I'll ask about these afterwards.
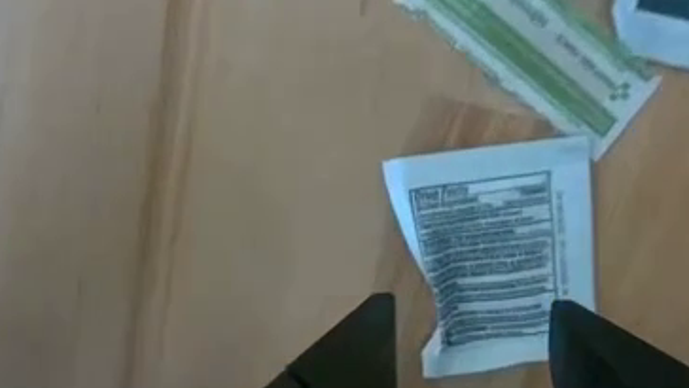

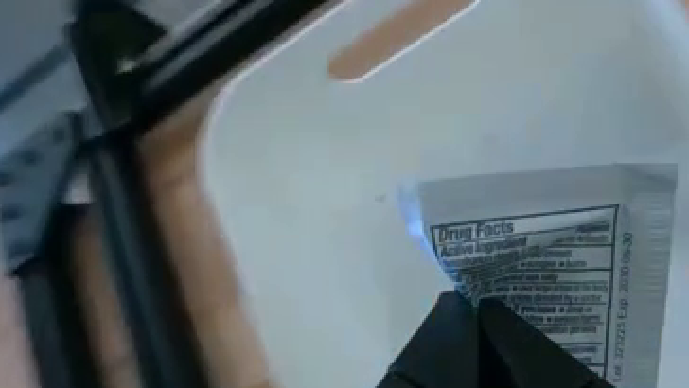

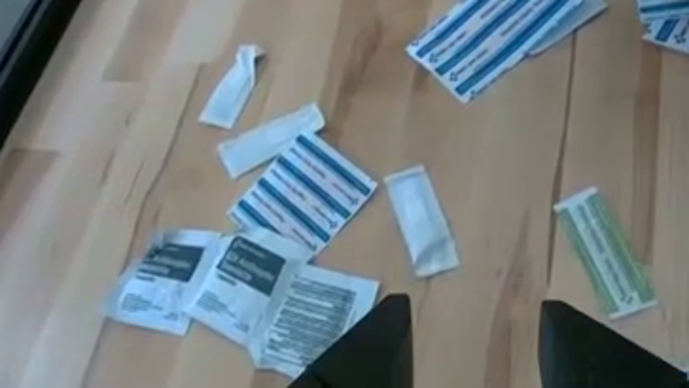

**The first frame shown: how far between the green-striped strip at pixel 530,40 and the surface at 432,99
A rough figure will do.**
1in

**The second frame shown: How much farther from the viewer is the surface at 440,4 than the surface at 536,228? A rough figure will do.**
4in

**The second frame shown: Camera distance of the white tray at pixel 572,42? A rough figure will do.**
8in

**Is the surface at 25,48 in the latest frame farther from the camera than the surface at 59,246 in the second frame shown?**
yes

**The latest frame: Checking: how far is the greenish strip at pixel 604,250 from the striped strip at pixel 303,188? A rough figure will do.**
6in

